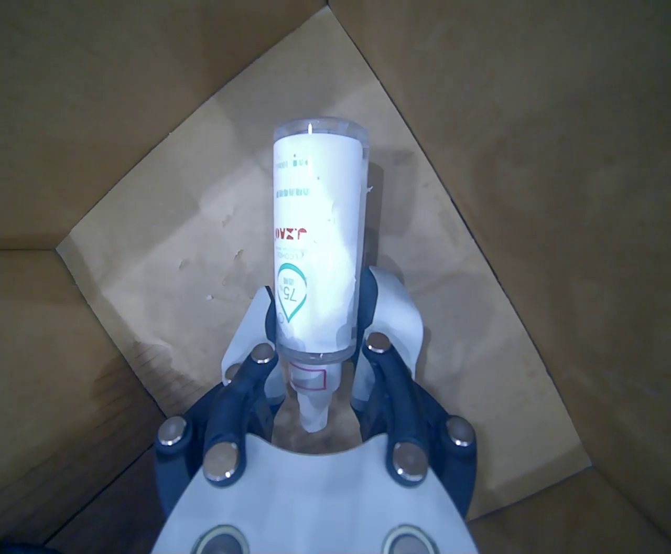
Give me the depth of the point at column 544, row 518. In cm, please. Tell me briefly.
Maybe 12.8 cm.
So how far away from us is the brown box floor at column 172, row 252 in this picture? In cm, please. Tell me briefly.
Approximately 14.7 cm.
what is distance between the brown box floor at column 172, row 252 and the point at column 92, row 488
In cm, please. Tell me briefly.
Close to 12.1 cm.
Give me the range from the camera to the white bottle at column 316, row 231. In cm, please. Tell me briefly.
That's 9.3 cm.
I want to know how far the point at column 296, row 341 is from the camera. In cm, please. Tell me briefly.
Its depth is about 10.5 cm.
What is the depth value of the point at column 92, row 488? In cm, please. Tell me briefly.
Roughly 10.9 cm.
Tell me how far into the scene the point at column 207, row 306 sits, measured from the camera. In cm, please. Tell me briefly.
14.9 cm or so.
